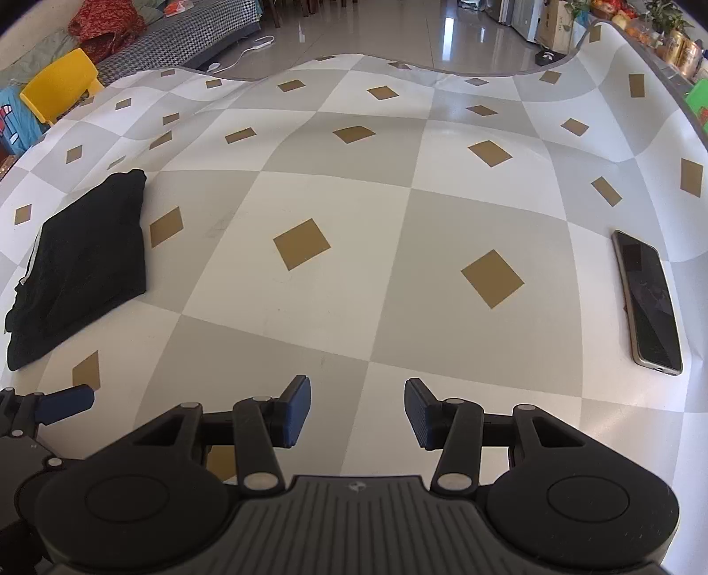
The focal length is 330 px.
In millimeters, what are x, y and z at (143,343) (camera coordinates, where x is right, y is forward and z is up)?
(-194, 255, -33)

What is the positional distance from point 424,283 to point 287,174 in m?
0.201

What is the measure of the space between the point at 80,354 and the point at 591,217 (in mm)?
580

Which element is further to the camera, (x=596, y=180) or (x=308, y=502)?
(x=596, y=180)

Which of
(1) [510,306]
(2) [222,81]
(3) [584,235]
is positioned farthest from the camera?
(2) [222,81]

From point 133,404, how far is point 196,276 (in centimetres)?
13.4

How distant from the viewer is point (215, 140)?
0.416 meters

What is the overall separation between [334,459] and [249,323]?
128 millimetres

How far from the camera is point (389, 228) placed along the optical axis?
0.300 metres

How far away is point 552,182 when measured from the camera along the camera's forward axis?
32.3 centimetres

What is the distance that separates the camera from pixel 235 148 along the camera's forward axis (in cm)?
38.7

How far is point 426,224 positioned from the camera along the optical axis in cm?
30.1

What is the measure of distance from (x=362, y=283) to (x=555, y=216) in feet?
0.737

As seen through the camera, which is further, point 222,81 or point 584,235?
point 222,81

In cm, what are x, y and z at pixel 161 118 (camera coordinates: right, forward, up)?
(-46.7, 59.5, 45.3)

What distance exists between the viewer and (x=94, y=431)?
21.2 cm

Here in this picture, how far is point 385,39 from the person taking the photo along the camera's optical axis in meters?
1.466

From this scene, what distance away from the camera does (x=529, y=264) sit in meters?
0.271

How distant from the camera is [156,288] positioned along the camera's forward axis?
11.20 inches

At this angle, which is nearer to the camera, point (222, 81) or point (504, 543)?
point (504, 543)

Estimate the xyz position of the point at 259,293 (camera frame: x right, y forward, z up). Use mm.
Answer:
(-83, 275, 12)

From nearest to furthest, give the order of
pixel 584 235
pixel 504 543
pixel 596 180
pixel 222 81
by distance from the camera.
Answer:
pixel 504 543
pixel 584 235
pixel 596 180
pixel 222 81

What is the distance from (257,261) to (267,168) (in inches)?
5.40
